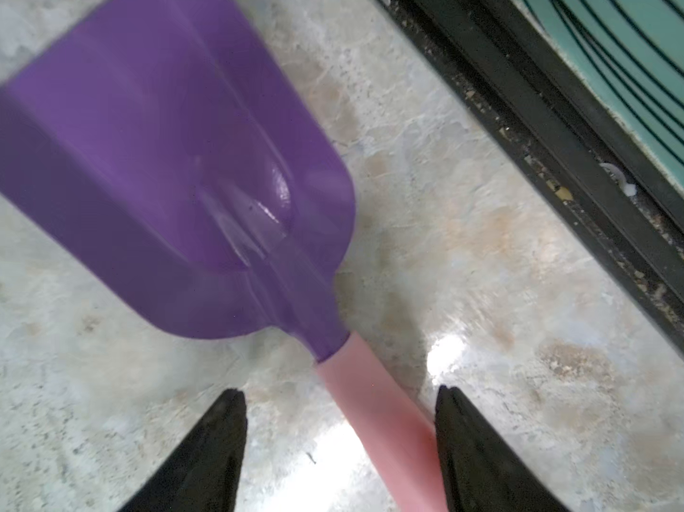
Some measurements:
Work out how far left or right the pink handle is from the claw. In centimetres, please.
Right: 1.8 cm.
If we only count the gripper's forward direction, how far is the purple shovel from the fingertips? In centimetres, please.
~3.4 cm.
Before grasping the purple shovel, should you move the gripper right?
No.
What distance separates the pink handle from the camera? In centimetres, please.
~9.1 cm.
